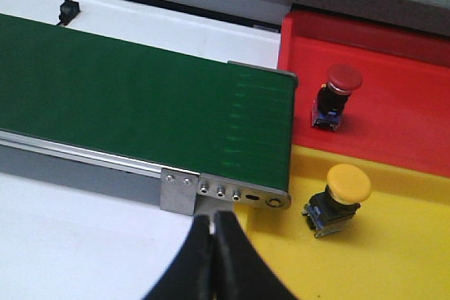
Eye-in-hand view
### is the black plug farther from the camera than the yellow button or closer? one word please
Farther

### To end up at the black plug, should the red tray at pixel (409,118) be nudged left or right?
Left

### depth check: moving the red tray at pixel (409,118) to the yellow button, does it go closer to the camera or farther from it?
Closer

### Toward the yellow button: must the black plug shift left or right in the frame?
Right

### Direction in the image for moving the yellow tray at pixel (393,277) to the red tray at pixel (409,118)? Answer up or down.
Up

### In this photo, which way must the black plug travel vertically to reach the yellow tray at pixel (393,277): up or down?
Down

### In this wrist-camera shot, is the yellow tray at pixel (393,277) to the right or the left of the black plug?
Right

### Assuming the yellow button stays put, should the black plug be carried down or up in the picture to reach it?
Down

